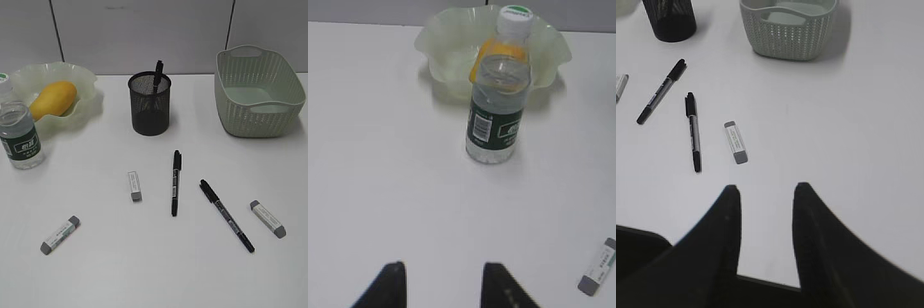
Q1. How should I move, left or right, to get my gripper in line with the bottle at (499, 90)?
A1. right

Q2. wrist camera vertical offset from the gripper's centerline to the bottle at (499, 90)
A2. up by 0.6 inches

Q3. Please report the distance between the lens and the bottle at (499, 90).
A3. 15.9 inches

